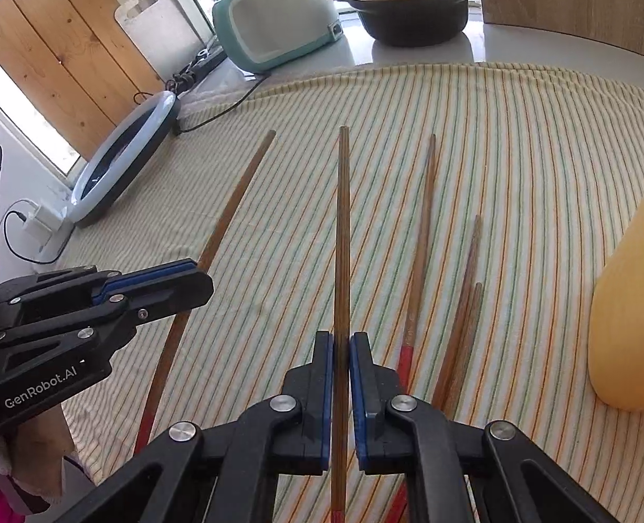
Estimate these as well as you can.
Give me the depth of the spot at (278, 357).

19.8 cm.

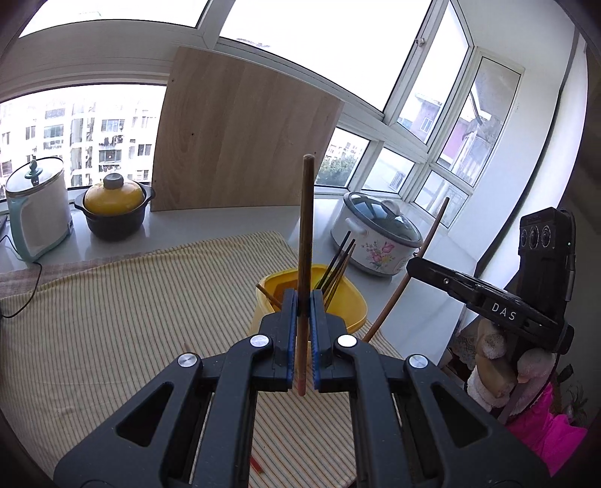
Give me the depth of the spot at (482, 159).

127.8 cm.

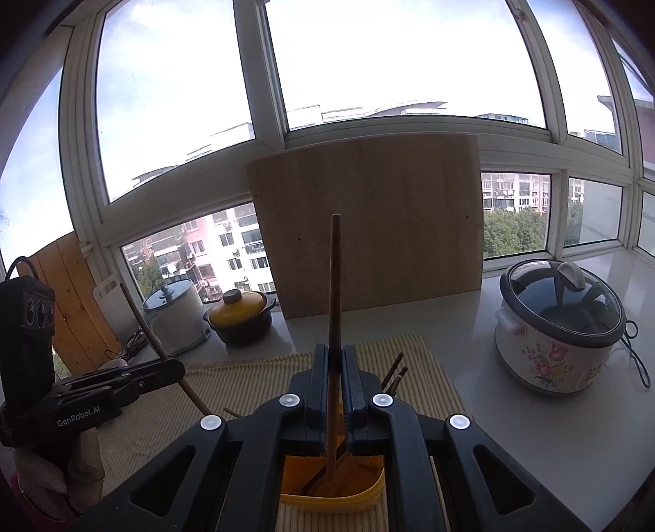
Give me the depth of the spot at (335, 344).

12.0 cm.

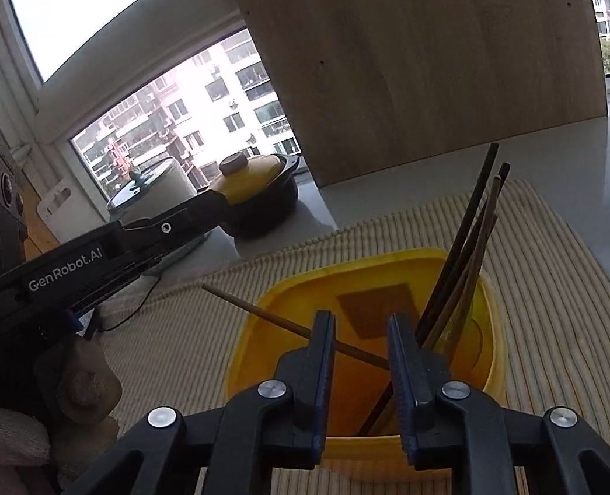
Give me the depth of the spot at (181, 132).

72.3 cm.

